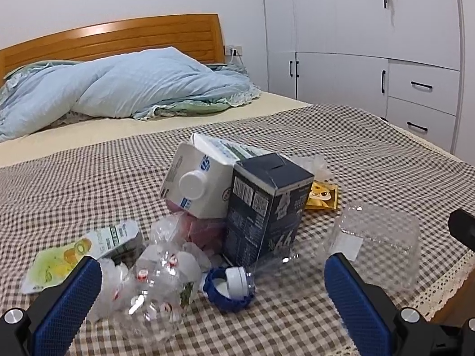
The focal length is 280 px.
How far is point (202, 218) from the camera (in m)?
0.298
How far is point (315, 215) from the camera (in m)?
0.421
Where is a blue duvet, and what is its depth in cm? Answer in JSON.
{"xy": [144, 84], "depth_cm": 115.9}
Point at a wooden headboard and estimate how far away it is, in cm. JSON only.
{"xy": [197, 36], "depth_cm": 191.5}
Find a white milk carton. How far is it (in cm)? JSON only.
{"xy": [199, 177], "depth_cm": 27.0}
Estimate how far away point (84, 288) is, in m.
0.092
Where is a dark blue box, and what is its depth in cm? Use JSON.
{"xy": [269, 188], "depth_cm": 24.1}
